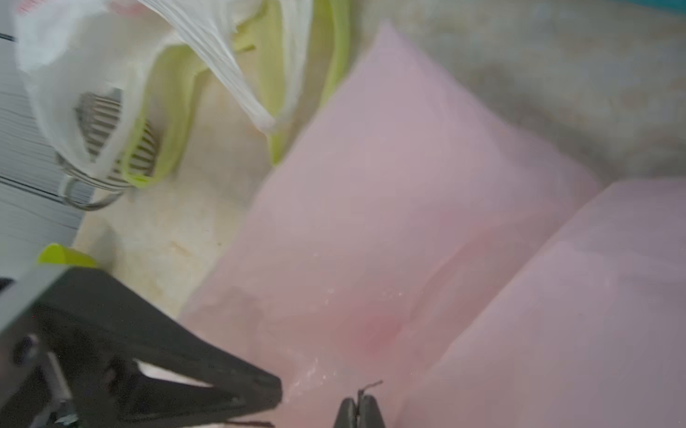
(1) How far off is the surface at (268, 88) from whoever took this picture?
A) 0.118 meters B) 0.253 meters
Solution: B)
(2) From the camera's point of view, which is nearer: the surface at (177, 149) or the surface at (116, 407)?
A) the surface at (116, 407) B) the surface at (177, 149)
Solution: A)
(3) How distant is the surface at (179, 422) from the surface at (184, 23)?
A) 0.232 meters B) 0.529 meters C) 0.154 meters D) 0.350 meters
Solution: A)
(4) Report the depth value at the surface at (36, 23).
A) 0.548 meters B) 0.281 meters C) 1.068 meters
Solution: B)
(5) Using depth, how far is the surface at (268, 88) from the surface at (177, 149)?
A) 0.284 meters B) 0.112 meters C) 0.178 meters D) 0.070 meters
Solution: C)
(6) How much greater is the camera distance to the surface at (184, 23) than to the surface at (179, 422)?
A) 0.058 meters B) 0.112 meters C) 0.030 meters
Solution: B)
(7) How far from the camera would you say the surface at (210, 16) is?
A) 0.500 meters B) 0.228 meters
Solution: B)
